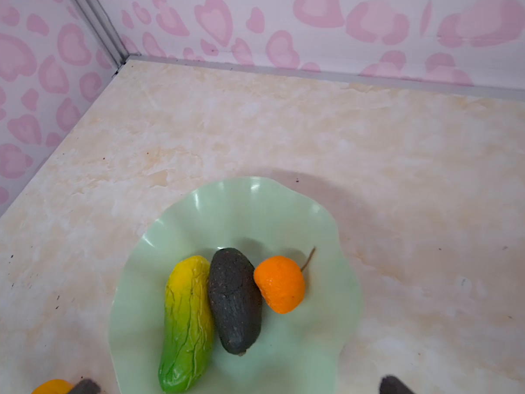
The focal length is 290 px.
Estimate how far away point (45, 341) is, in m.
0.365
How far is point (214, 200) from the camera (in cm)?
31.4
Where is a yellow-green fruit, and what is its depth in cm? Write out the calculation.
Location: (190, 323)
Opposite edges: (165, 322), (214, 327)
Apparent size = sqrt((214 - 165)^2 + (327 - 322)^2) = 49 px
Real size: about 4.5 cm
Depth = focal length * real size / apparent size = 290 * 4.5 / 49 = 26.6 cm
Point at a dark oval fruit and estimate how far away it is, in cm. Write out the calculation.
Location: (233, 289)
Opposite edges: (210, 307), (260, 294)
Apparent size = sqrt((260 - 210)^2 + (307 - 294)^2) = 52 px
Real size: about 4.7 cm
Depth = focal length * real size / apparent size = 290 * 4.7 / 52 = 26.2 cm
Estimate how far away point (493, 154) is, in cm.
30.0
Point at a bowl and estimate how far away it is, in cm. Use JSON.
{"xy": [259, 392], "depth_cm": 24.5}
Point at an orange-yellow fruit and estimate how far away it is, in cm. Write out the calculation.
Location: (279, 280)
Opposite edges: (262, 294), (301, 272)
Apparent size = sqrt((301 - 262)^2 + (294 - 272)^2) = 45 px
Real size: about 4.0 cm
Depth = focal length * real size / apparent size = 290 * 4.0 / 45 = 25.8 cm
